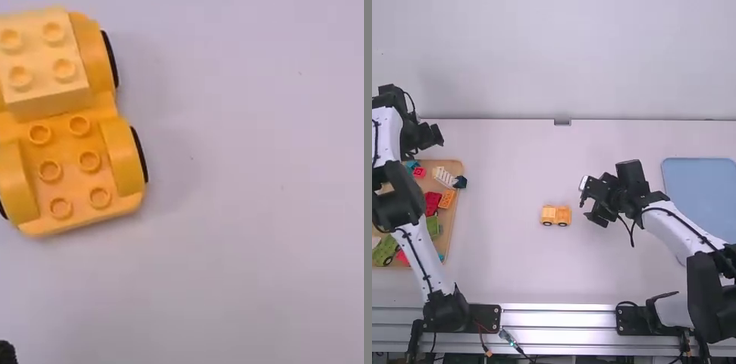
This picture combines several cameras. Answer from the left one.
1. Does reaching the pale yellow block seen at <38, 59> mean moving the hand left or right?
left
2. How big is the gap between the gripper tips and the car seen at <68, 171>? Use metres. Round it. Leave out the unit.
0.11
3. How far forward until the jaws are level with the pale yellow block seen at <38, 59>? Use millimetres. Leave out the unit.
103
